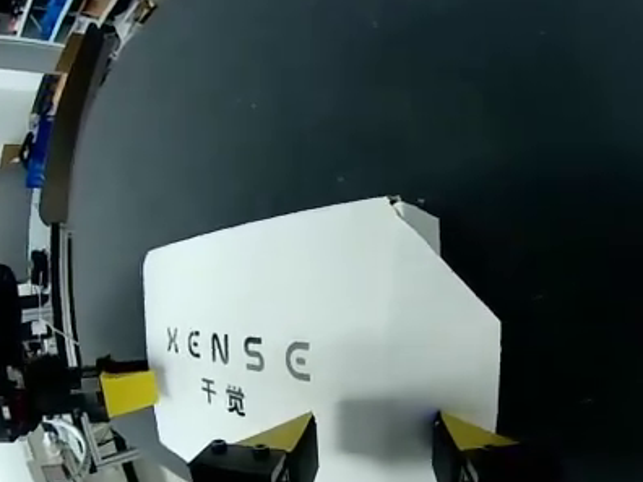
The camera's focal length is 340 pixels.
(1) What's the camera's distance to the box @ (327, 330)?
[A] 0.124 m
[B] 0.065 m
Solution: A
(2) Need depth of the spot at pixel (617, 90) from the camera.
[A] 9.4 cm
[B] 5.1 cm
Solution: A
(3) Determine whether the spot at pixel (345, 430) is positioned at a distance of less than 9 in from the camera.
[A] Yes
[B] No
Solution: A
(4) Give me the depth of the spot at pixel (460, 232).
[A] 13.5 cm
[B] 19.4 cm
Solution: A
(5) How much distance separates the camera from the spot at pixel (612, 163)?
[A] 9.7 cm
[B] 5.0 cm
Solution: A
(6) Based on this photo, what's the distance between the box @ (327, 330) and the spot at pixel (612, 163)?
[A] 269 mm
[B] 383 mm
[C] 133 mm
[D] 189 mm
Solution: C
